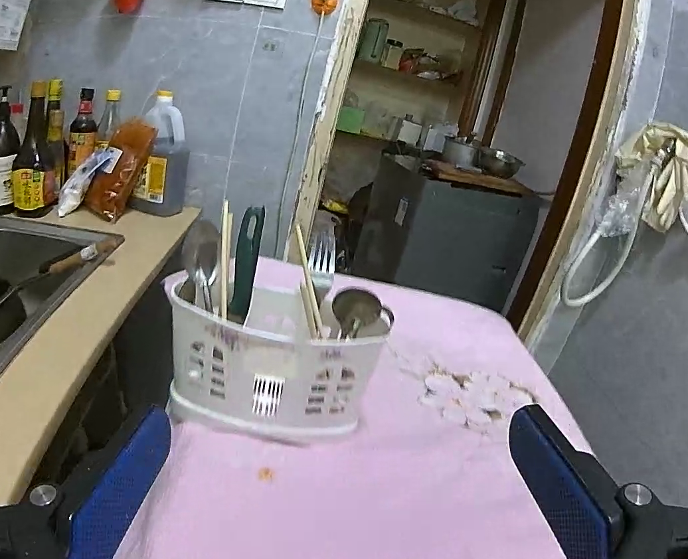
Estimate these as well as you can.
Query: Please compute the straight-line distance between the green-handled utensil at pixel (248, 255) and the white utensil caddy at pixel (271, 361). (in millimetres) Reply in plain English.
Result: The Euclidean distance from the green-handled utensil at pixel (248, 255) to the white utensil caddy at pixel (271, 361) measures 99 mm.
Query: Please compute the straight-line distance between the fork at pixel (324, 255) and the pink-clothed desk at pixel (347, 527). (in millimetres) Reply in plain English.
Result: The Euclidean distance from the fork at pixel (324, 255) to the pink-clothed desk at pixel (347, 527) measures 246 mm.
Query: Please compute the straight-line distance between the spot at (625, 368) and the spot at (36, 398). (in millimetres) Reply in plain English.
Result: The Euclidean distance from the spot at (625, 368) to the spot at (36, 398) measures 1163 mm.
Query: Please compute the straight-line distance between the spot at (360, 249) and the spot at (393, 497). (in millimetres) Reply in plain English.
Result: The Euclidean distance from the spot at (360, 249) to the spot at (393, 497) measures 1544 mm.
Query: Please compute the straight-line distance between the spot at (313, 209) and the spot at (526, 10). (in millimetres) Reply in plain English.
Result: The Euclidean distance from the spot at (313, 209) to the spot at (526, 10) measures 1686 mm.
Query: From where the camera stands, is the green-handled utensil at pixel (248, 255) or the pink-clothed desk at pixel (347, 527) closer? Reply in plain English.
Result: Looking at the green-handled utensil at pixel (248, 255) and the pink-clothed desk at pixel (347, 527), the camera sits closer to the pink-clothed desk.
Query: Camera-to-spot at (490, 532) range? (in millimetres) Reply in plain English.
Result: The spot at (490, 532) appears at a camera distance of 301 mm.
